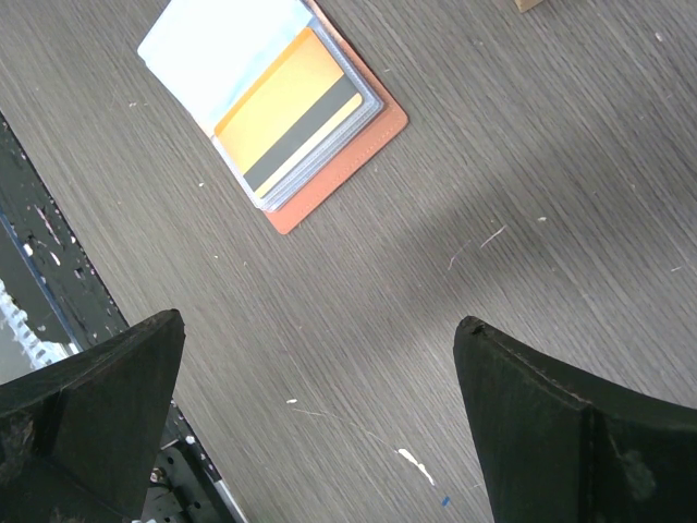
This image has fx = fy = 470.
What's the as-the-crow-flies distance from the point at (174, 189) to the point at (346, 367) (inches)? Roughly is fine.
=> 7 inches
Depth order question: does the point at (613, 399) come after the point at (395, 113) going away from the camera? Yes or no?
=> no
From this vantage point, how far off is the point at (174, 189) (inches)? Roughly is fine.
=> 13 inches
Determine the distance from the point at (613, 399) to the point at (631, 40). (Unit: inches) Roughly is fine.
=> 8 inches
